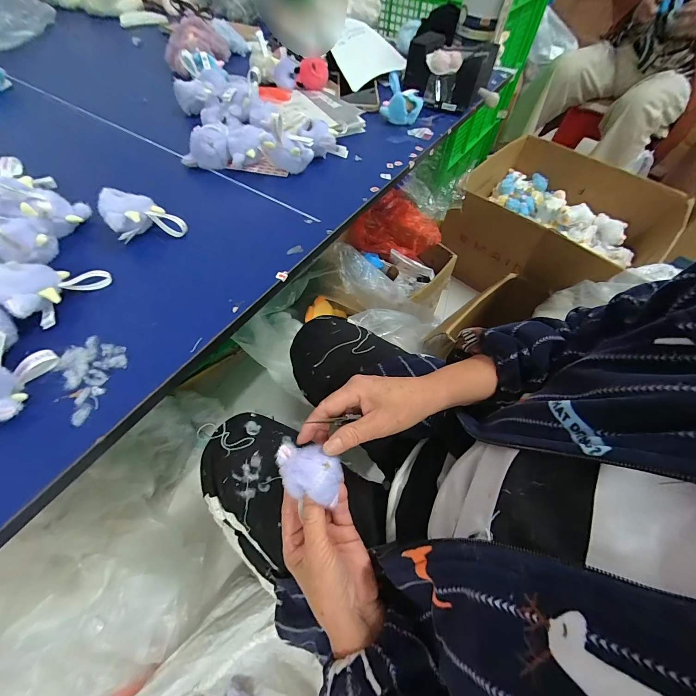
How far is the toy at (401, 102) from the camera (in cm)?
57.5
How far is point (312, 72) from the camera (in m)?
0.599
